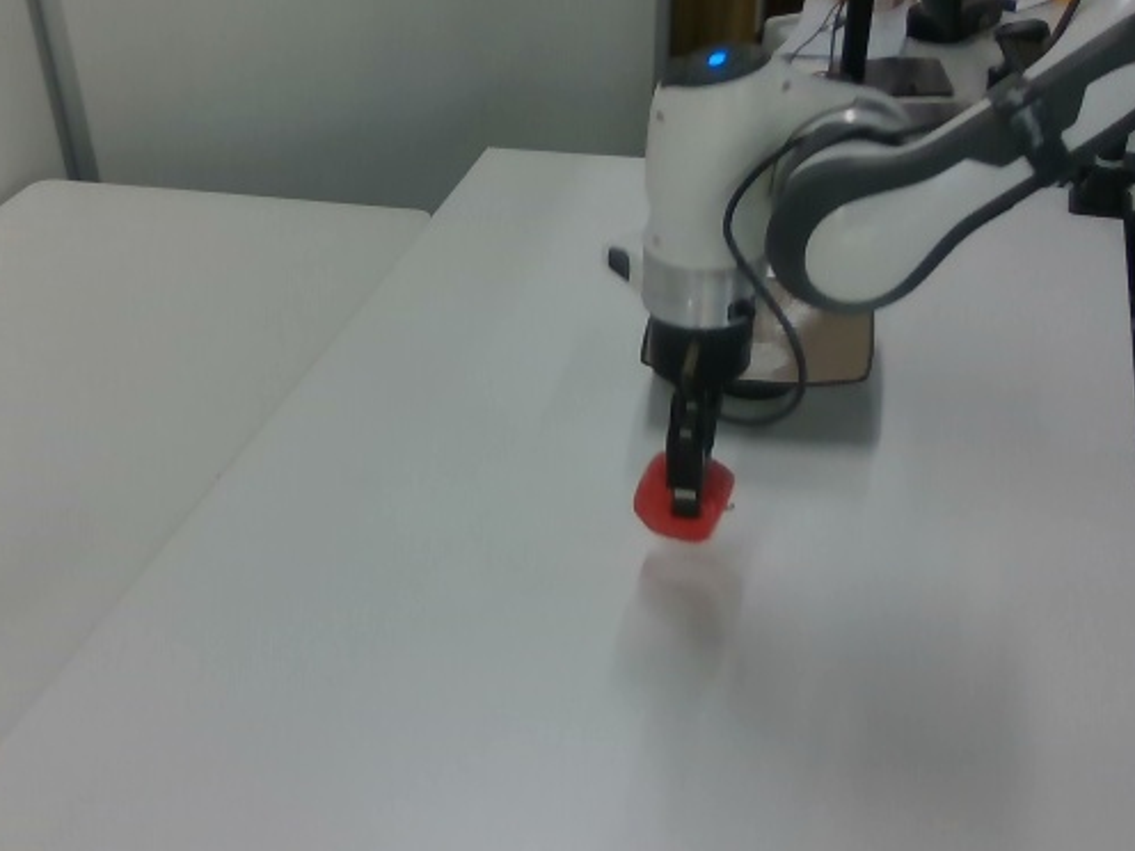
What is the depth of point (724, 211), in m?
0.920
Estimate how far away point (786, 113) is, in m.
0.896
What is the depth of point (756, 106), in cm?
88.3
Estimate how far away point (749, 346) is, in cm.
101.7
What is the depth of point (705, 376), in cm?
100.9
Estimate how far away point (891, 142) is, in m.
0.858
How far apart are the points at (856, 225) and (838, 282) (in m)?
0.037
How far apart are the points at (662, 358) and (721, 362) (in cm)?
4.3
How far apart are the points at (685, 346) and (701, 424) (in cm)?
6.6
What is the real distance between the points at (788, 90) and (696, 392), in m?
0.224
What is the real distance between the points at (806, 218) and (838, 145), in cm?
6.0
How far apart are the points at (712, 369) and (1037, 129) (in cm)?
27.9
